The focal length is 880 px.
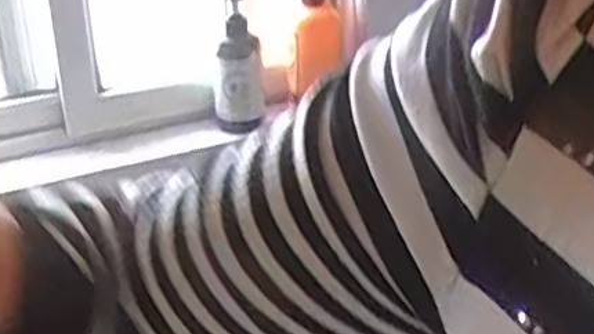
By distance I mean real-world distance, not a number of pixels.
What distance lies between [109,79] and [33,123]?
143mm

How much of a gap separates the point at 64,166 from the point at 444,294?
40.19 inches

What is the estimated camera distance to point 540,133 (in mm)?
239

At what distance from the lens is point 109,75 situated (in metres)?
1.306

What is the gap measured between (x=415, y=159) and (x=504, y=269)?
0.049m

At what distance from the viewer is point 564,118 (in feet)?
0.774

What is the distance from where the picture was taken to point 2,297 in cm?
39.3

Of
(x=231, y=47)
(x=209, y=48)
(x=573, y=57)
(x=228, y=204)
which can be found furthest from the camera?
(x=209, y=48)

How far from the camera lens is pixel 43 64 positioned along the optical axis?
4.247ft

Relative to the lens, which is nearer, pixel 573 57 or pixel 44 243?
pixel 573 57

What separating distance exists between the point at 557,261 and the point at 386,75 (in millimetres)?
98

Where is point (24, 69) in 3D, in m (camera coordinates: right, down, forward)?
(-0.376, -0.134, 1.209)

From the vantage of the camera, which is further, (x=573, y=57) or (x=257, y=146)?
(x=257, y=146)

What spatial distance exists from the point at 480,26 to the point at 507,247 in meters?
0.063

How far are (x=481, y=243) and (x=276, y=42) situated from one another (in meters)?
1.053

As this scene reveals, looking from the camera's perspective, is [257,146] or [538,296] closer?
[538,296]

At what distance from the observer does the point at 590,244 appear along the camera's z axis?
22.8cm

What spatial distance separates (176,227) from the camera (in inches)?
14.86

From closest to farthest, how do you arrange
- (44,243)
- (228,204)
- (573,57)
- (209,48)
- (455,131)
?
1. (573,57)
2. (455,131)
3. (228,204)
4. (44,243)
5. (209,48)

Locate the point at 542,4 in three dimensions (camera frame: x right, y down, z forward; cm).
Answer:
(6.5, -4.3, 23.6)

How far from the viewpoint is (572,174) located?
23.6 cm

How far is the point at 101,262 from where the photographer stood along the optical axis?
38.7 centimetres

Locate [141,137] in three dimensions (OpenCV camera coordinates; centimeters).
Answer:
(-22.2, -4.2, 124.9)
